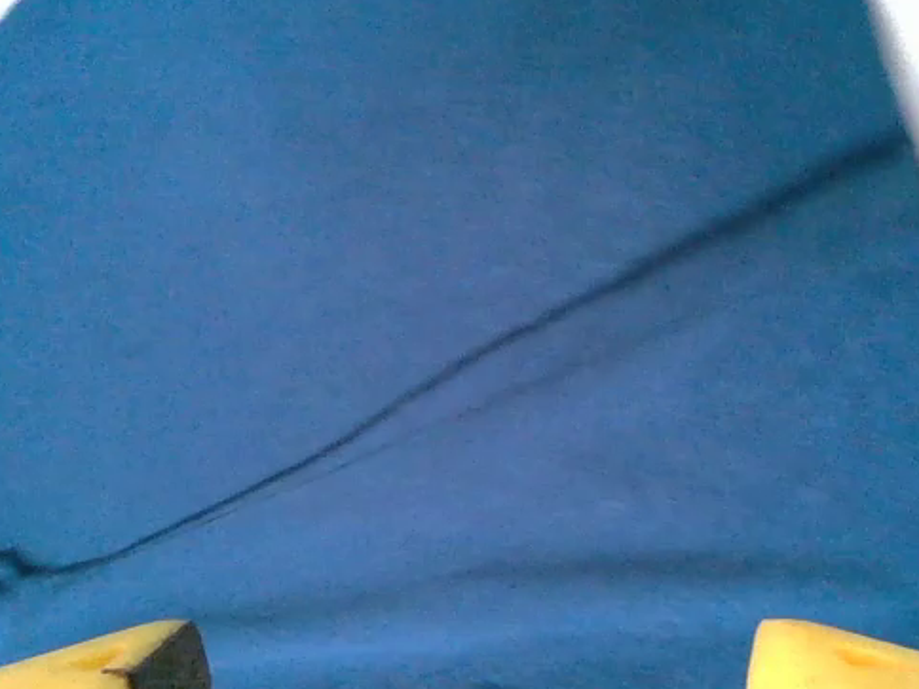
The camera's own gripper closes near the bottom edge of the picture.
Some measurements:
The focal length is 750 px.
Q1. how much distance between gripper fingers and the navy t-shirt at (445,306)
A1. 13.9 centimeters

